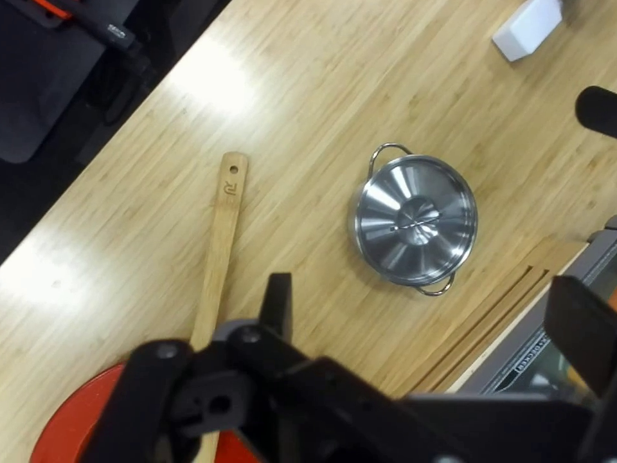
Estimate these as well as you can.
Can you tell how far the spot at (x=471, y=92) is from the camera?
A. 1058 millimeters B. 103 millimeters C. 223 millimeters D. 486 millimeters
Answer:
D. 486 millimeters
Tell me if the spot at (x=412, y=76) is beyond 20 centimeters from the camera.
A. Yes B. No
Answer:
A. Yes
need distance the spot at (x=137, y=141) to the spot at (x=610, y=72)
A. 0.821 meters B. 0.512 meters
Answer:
B. 0.512 meters
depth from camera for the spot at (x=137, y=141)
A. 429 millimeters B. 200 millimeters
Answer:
A. 429 millimeters
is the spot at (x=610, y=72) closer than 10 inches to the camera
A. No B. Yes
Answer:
A. No
